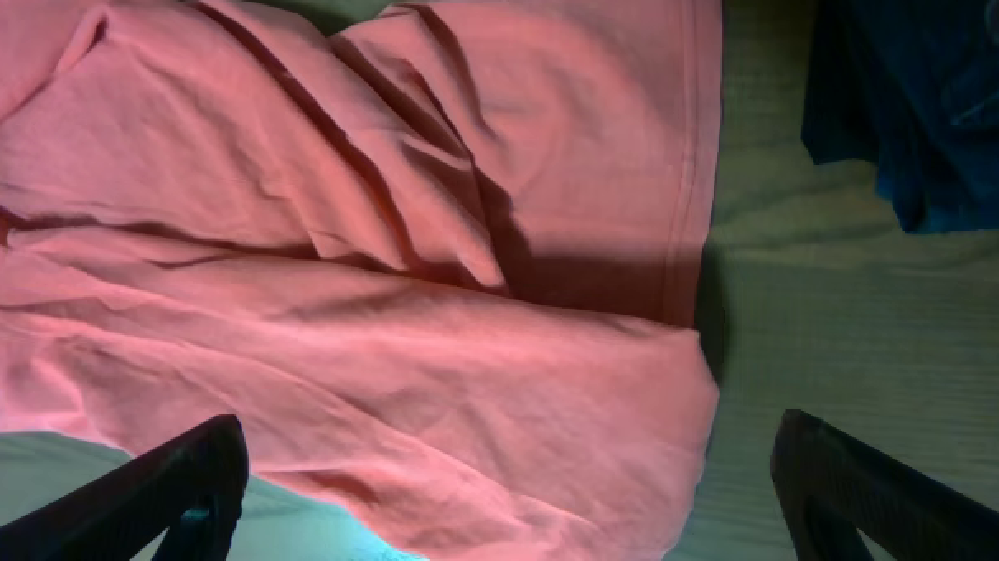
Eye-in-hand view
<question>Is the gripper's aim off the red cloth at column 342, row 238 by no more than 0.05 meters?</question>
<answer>No.</answer>
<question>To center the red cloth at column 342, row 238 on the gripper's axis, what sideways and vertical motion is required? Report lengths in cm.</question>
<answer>9.1 centimeters left, 3.9 centimeters down.</answer>
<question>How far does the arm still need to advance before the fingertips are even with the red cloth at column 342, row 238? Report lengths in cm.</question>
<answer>20.0 centimeters forward.</answer>
